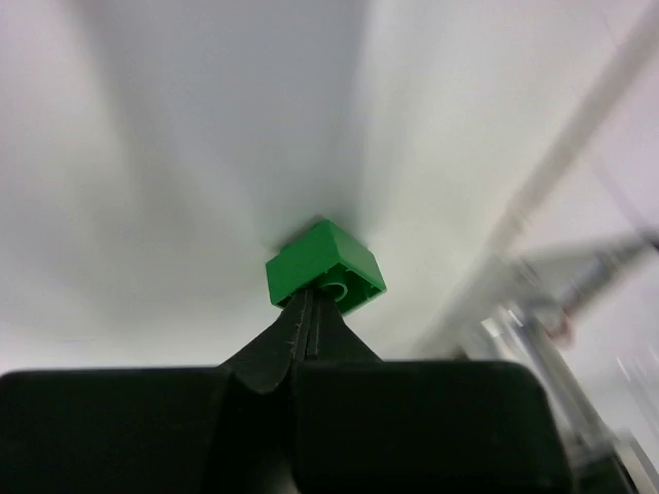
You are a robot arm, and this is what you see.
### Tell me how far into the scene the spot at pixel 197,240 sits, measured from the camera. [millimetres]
About 140mm

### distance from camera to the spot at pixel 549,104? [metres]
About 0.134m

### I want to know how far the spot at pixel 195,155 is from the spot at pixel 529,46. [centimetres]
About 10.0cm

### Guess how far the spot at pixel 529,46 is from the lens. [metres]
About 0.114m

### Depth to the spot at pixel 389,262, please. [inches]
About 7.3in

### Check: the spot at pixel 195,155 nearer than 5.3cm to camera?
No

